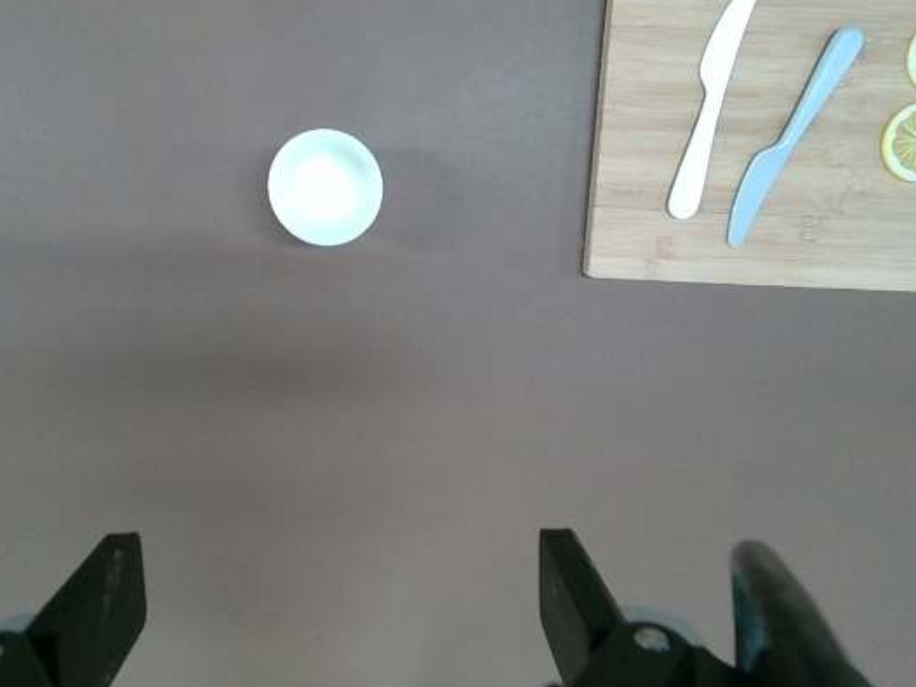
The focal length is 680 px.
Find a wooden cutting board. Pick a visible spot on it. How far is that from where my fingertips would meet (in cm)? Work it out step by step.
Where the fingertips would meet: pixel (340, 540), depth ≈ 16.4 cm
Wooden cutting board: pixel (842, 223), depth ≈ 50.8 cm
Forward = object depth - fingertip depth = 50.8 - 16.4 = 34.4 cm
Right of the fingertips ≈ 36.0 cm
Down from the fingertips ≈ -11.4 cm
Distance = √(forward² + right² + down²) = √(34.4² + 36.0² + (-11.4)²) = 51.1 cm
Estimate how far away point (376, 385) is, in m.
0.551
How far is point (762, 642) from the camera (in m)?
0.102
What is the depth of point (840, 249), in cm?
51.2
